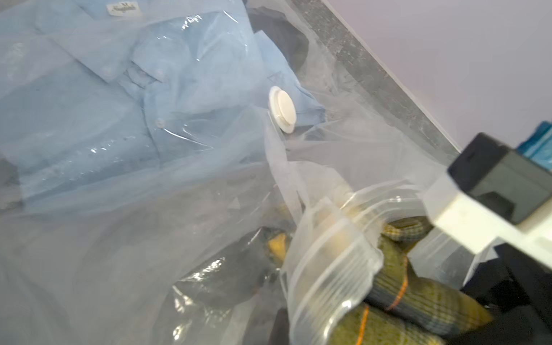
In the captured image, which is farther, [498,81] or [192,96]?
[498,81]

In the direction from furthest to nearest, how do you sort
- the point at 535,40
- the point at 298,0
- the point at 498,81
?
the point at 298,0, the point at 498,81, the point at 535,40

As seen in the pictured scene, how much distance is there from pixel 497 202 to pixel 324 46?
17.03 inches

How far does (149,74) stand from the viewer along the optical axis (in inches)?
10.59

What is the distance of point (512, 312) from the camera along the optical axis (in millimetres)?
108

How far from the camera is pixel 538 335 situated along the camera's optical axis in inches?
3.74

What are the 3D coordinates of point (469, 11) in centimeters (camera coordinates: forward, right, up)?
(38.6, 30.9, 24.1)

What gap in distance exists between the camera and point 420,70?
1.539 feet

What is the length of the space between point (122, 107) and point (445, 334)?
0.336 meters

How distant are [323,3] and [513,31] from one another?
324 mm

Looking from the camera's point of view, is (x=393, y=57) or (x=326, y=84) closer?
(x=326, y=84)

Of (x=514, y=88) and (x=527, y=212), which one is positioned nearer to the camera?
(x=527, y=212)

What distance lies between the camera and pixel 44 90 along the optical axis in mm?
239

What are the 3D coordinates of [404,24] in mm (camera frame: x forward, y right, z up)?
(451, 238, 255)

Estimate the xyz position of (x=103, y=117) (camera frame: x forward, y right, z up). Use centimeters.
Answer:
(27.0, -18.3, 5.4)

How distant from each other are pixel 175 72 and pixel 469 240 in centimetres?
29.7

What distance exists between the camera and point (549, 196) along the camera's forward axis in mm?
88

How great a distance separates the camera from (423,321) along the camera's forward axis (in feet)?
0.409

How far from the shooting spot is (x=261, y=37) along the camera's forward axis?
1.212ft

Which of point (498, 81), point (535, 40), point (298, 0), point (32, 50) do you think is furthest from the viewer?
point (298, 0)

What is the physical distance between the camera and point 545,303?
0.101 meters

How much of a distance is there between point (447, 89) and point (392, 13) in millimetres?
170
